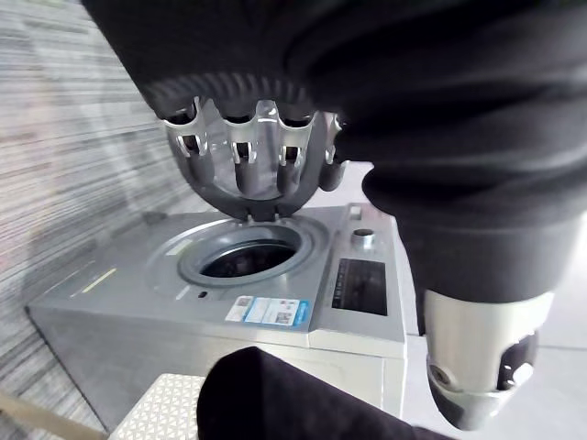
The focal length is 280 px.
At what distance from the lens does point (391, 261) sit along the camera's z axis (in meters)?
0.490

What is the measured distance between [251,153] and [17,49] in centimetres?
75.7

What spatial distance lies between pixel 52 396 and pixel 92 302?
0.325 metres

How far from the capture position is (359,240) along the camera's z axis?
58.2 cm

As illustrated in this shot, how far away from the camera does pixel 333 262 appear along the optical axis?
51.5 cm

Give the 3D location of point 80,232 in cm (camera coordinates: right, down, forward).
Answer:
(-55.1, 0.5, 69.8)

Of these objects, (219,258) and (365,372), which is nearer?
(365,372)

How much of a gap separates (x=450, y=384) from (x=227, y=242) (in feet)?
2.251

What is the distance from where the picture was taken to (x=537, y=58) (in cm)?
3.7

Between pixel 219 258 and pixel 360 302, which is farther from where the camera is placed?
pixel 219 258

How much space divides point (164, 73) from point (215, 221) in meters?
0.777

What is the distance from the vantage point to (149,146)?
88.0cm

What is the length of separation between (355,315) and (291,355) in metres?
0.124

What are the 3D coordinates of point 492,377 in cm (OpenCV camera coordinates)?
(4.9, 3.7, 6.9)

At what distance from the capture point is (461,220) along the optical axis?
0.174 ft

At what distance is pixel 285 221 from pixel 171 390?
0.467m

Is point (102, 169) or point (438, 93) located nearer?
point (438, 93)

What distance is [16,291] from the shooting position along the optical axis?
0.574 m

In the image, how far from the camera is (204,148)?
14.9 cm

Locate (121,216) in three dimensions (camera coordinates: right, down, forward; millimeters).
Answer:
(-515, -39, 803)

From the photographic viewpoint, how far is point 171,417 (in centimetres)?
32.7

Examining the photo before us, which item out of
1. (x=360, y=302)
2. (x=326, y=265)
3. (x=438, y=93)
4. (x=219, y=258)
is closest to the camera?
(x=438, y=93)

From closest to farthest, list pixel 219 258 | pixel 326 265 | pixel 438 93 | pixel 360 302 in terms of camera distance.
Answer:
pixel 438 93 < pixel 360 302 < pixel 326 265 < pixel 219 258
